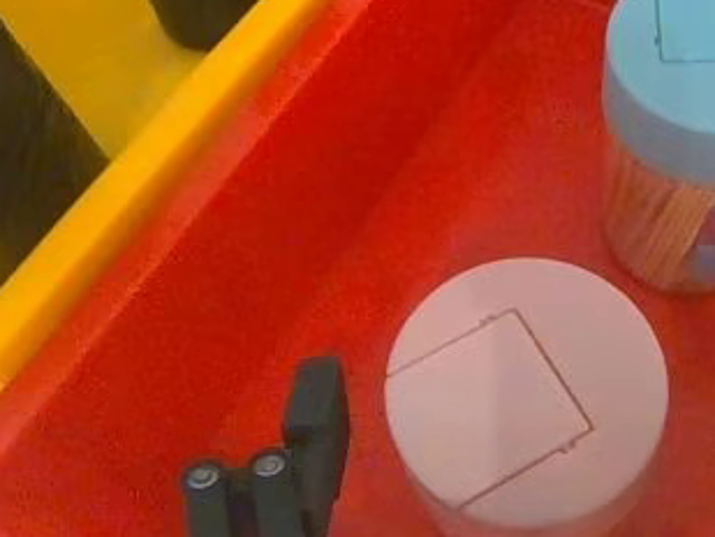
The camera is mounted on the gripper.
[request] Point (443, 121) nearer to the lens than point (625, 49)? Answer yes or no.
[reply] No
[request] Looking at this photo, what's the depth of point (447, 309)?
[reply] 16.5 cm
[request] What's the camera's distance to point (19, 84)?
[reply] 23.9 cm
[request] From the camera, how far is point (318, 413)?
[reply] 16.4 cm
[request] please estimate depth for point (301, 54)
[reply] 22.4 cm
[request] Estimate the camera's range to point (318, 339).
[reply] 26.2 cm
[request] Tell me the distance between point (447, 309) and point (443, 121).
[reply] 13.2 cm
